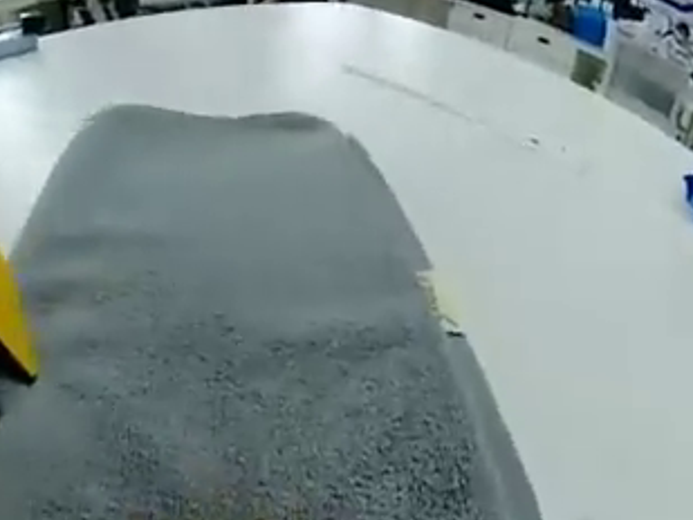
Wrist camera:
Which is the more faraway one, the surface at (380,453) or the white table located at (604,361)?
=> The white table located at (604,361)
Could you check which is nearer to the camera, the surface at (77,106) or the surface at (229,402)?
=> The surface at (229,402)
Would you say the surface at (23,294) is behind the surface at (283,133), depth-wise, from the camera's view? True or false?
=> False
Depth comparison between the grey towel located at (227,292) and the surface at (312,397): which is farther?
=> The grey towel located at (227,292)
